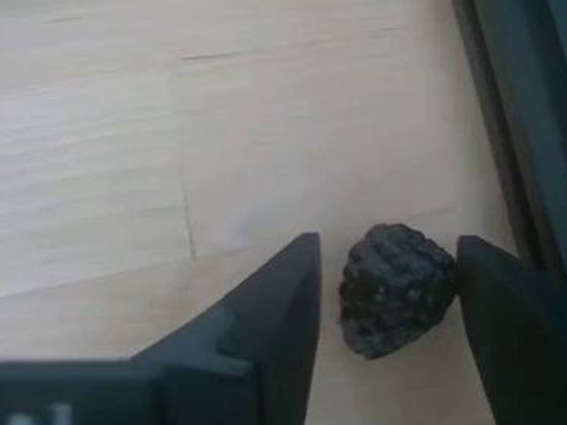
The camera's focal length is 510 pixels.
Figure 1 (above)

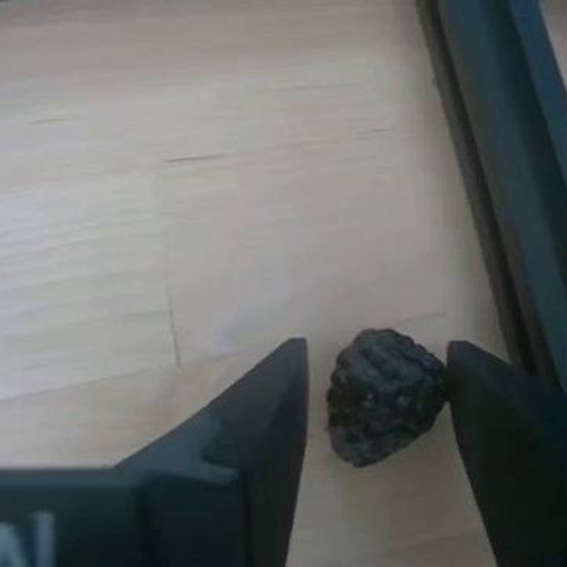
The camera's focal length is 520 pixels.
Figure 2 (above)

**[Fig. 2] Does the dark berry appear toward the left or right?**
right

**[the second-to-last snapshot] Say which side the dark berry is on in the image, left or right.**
right

